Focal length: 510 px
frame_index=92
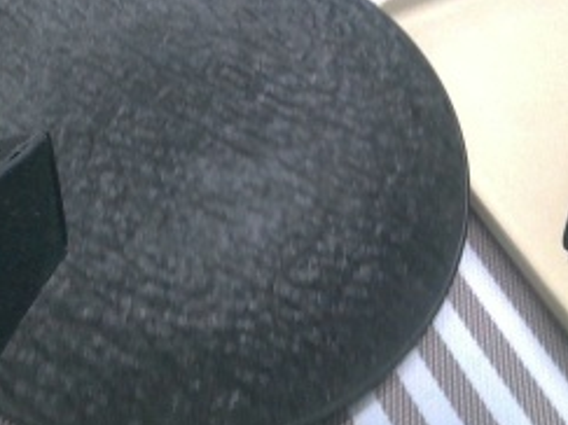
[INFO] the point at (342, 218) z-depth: 18.9 cm.
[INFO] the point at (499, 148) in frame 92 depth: 22.6 cm.
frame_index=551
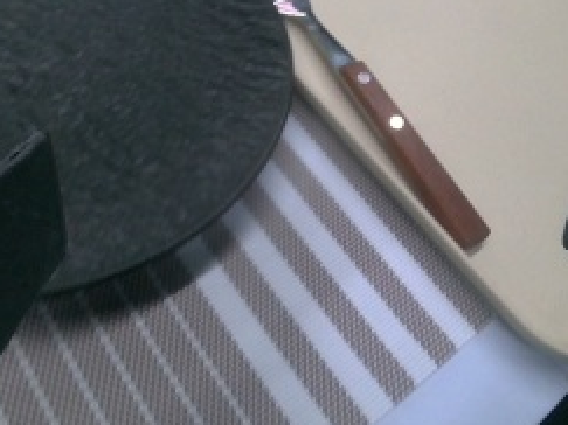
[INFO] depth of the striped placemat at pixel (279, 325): 18.8 cm.
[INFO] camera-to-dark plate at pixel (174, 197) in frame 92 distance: 18.8 cm.
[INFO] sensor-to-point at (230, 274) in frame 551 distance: 19.5 cm.
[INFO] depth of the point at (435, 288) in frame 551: 20.4 cm.
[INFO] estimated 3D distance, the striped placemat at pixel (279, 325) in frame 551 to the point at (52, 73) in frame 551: 14.3 cm.
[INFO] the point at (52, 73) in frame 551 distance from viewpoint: 21.5 cm.
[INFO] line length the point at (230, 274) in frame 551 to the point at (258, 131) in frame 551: 5.7 cm.
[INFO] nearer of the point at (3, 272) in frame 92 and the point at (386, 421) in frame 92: The point at (3, 272) in frame 92.
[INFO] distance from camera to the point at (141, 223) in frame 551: 18.0 cm.
